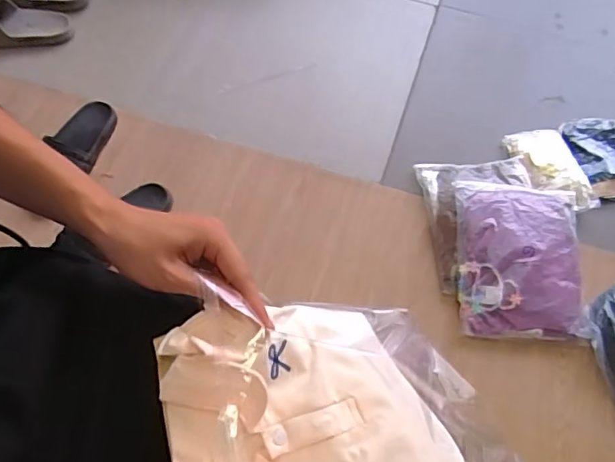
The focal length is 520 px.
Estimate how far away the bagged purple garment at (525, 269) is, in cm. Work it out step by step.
Edge pixels: (515, 186), (515, 338)
Real size: about 30.6 cm
Apparent size = 338 - 186 = 152 px
Depth = focal length * real size / apparent size = 520 * 30.6 / 152 = 104.7 cm
